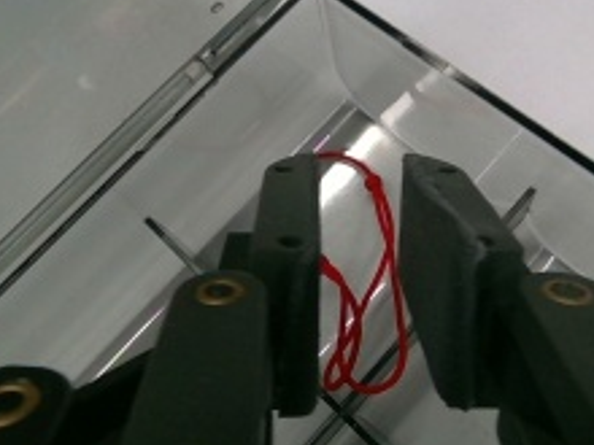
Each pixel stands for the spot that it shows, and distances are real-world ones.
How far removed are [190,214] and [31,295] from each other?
0.047 meters

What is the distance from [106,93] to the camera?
17.6cm

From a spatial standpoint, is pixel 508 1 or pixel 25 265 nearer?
pixel 25 265

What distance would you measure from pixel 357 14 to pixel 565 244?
70mm

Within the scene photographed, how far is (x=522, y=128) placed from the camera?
0.106m

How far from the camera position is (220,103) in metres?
0.130

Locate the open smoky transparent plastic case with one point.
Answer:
[449, 120]

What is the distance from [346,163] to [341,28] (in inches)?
1.47

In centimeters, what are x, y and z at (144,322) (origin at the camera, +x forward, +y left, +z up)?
(15.0, 3.8, -2.5)

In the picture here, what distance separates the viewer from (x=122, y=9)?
18.3 centimetres

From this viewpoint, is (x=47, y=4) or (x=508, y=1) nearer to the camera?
(x=508, y=1)

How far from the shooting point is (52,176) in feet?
0.561

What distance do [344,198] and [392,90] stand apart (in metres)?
0.031

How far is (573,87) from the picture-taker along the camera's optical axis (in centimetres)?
15.3

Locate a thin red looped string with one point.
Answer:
(390, 241)

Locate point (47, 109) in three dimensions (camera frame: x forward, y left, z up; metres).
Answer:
(0.179, 0.076, 0.035)

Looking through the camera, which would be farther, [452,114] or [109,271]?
[109,271]

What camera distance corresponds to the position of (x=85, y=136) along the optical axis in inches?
6.82

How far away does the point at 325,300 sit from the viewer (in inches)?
5.66
